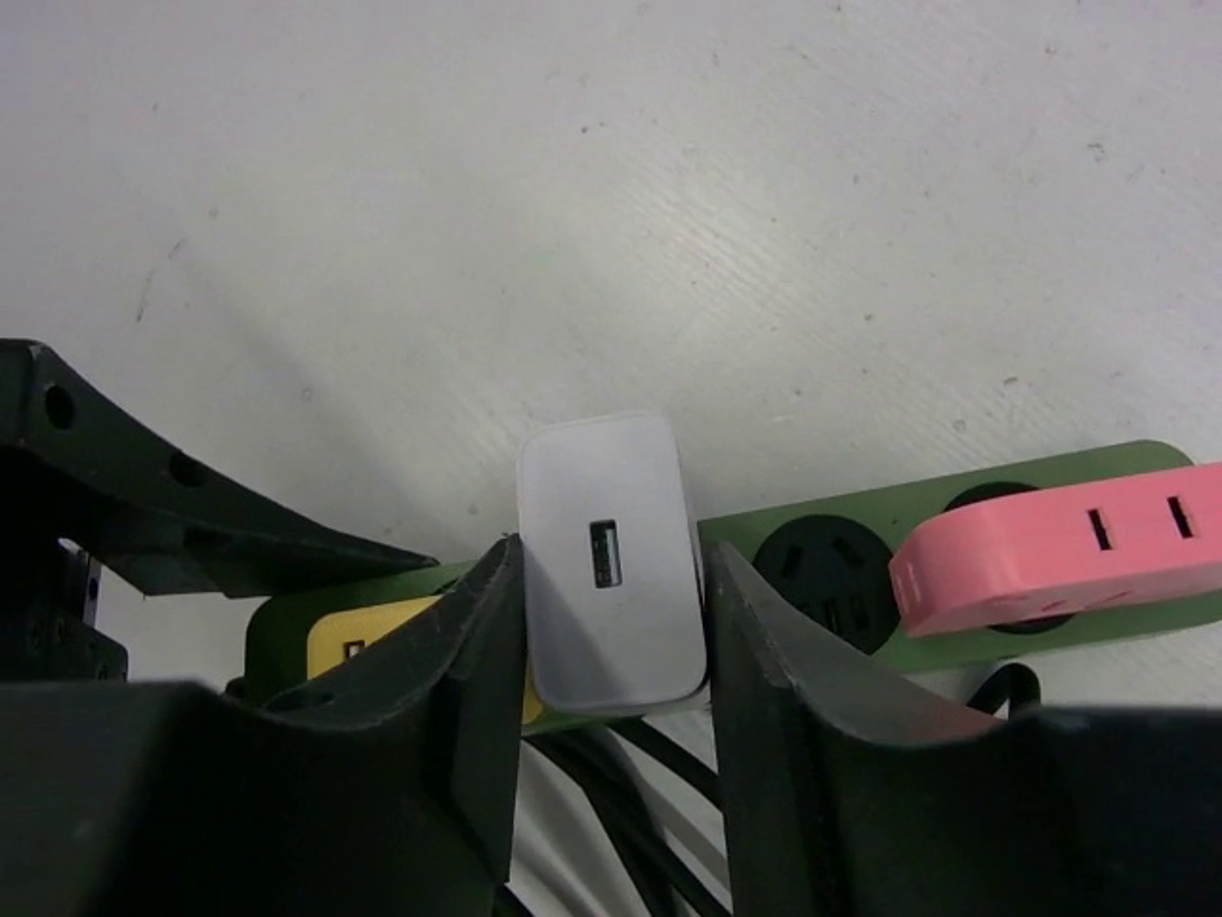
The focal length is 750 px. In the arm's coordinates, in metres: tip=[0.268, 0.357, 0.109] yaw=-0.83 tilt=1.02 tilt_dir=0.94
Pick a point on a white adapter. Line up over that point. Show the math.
White adapter: pixel (608, 535)
Spot straight below the gripper: (619, 560)
Offset right in the picture ≈ 0.001 m
Offset up in the picture ≈ 0.004 m
Picture right, in the arm's axes = (cos(yaw), sin(yaw)) = (cos(-0.83), sin(-0.83)) = (0.675, -0.738)
Picture up, in the arm's axes = (-sin(yaw), cos(yaw)) = (0.738, 0.675)
Move = offset right * picture right + offset up * picture up = 0.001 * (0.675, -0.738) + 0.004 * (0.738, 0.675) = (0.004, 0.002) m
New position = tip + move = (0.268, 0.357) + (0.004, 0.002) = (0.272, 0.359) m
Distance to move = sqrt(0.004^2 + 0.002^2) = 0.004 m
Already lined up (within 0.02 m)? 0.004 < 0.02, so yes
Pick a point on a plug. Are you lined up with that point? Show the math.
Plug: pixel (1096, 545)
Spot straight below the gripper: (619, 560)
Offset right in the picture ≈ 0.085 m
Offset up in the picture ≈ 0.002 m
Picture right, in the arm's axes = (cos(yaw), sin(yaw)) = (cos(-0.83), sin(-0.83)) = (0.675, -0.738)
Picture up, in the arm's axes = (-sin(yaw), cos(yaw)) = (0.738, 0.675)
Move = offset right * picture right + offset up * picture up = 0.085 * (0.675, -0.738) + 0.002 * (0.738, 0.675) = (0.059, -0.061) m
New position = tip + move = (0.268, 0.357) + (0.059, -0.061) = (0.327, 0.296) m
Distance to move = sqrt(0.059^2 + (-0.061)^2) = 0.085 m
Lined up (within 0.02 m)? 0.085 >= 0.02, so no
